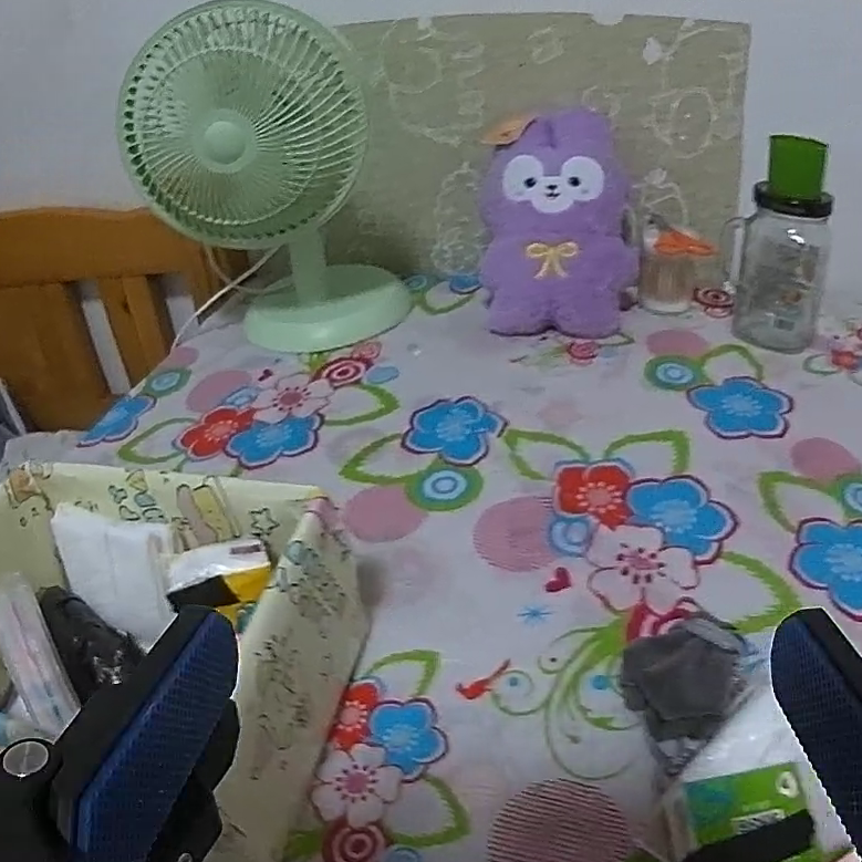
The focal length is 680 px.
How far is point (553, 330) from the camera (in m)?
0.61
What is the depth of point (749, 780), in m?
0.23
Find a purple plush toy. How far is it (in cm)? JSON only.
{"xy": [560, 262], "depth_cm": 57.6}
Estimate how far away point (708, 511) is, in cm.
40.8
